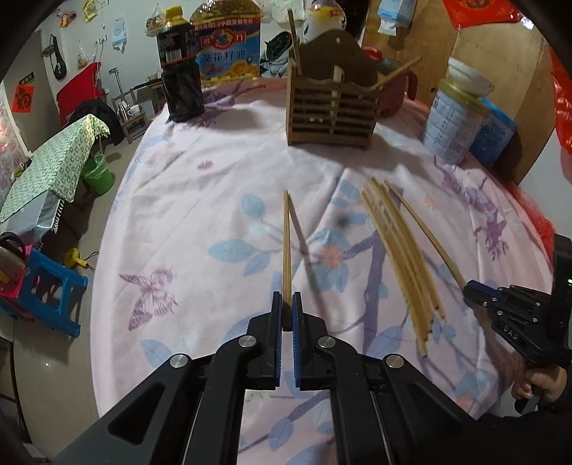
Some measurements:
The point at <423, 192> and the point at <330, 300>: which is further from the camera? the point at <423, 192>
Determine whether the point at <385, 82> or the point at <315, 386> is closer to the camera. the point at <315, 386>
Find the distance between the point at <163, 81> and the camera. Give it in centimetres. 29.6 cm
